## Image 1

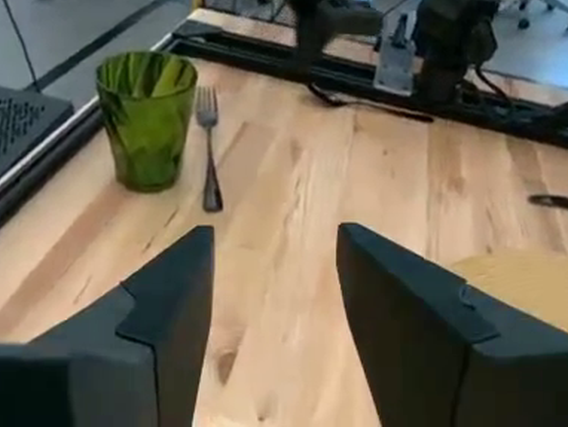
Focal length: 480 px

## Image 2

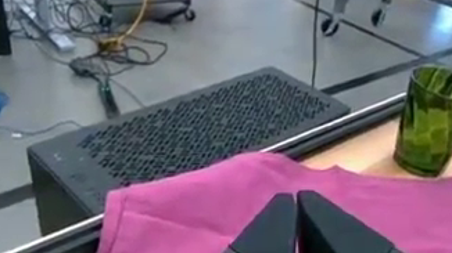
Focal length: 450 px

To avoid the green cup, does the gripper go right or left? left
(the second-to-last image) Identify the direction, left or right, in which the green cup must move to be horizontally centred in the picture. right
